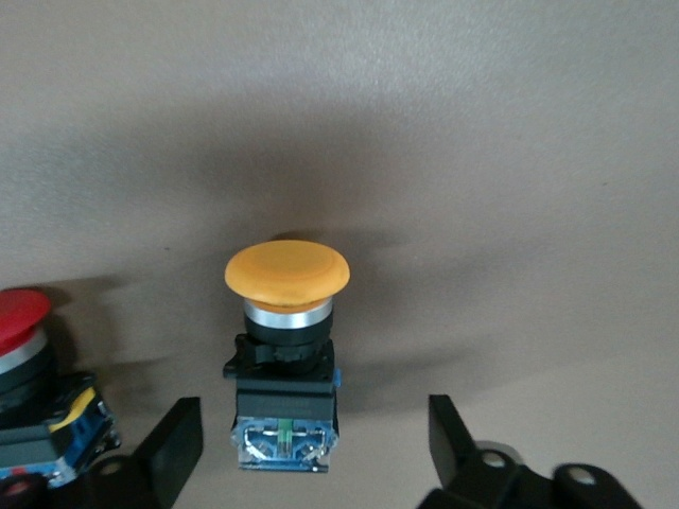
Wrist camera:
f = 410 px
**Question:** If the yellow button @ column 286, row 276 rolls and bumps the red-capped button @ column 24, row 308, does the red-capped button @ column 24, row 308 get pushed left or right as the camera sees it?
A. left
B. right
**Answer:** A

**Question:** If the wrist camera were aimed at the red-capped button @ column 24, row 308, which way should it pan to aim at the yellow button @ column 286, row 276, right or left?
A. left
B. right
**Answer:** B

